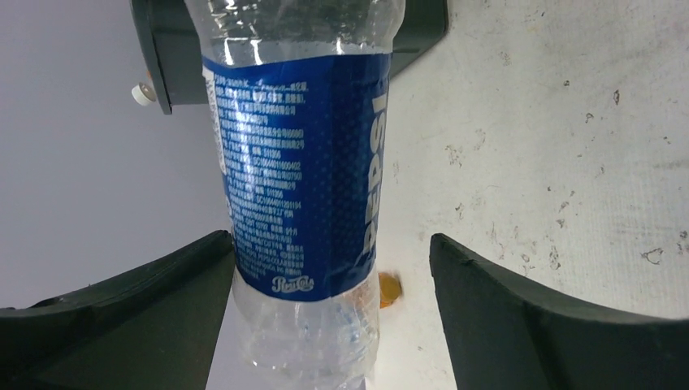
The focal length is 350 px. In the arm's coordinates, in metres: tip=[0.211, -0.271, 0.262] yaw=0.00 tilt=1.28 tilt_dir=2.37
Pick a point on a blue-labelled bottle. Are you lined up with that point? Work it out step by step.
Blue-labelled bottle: pixel (295, 53)
Where the gripper would land if lowered vertically: (667, 204)
Gap right in the image ≈ 0.050 m (measured in the arm's xy plane; from this camera angle, the point appears left of the landing spot)
Gap up in the image ≈ 0.061 m
Image right, in the arm's axes = (cos(yaw), sin(yaw)) = (cos(0.00), sin(0.00)) = (1.000, 0.000)
Image up, in the arm's axes = (-sin(yaw), cos(yaw)) = (0.000, 1.000)
Move = gap right × image right + gap up × image up = 0.050 × (1.000, 0.000) + 0.061 × (0.000, 1.000) = (0.050, 0.061) m
New position = tip + move = (0.211, -0.271) + (0.050, 0.061) = (0.261, -0.210) m
Length of the move = √(0.050² + 0.061²) = 0.079 m
Lined up (within 0.02 m)? 0.079 ≥ 0.02, so no
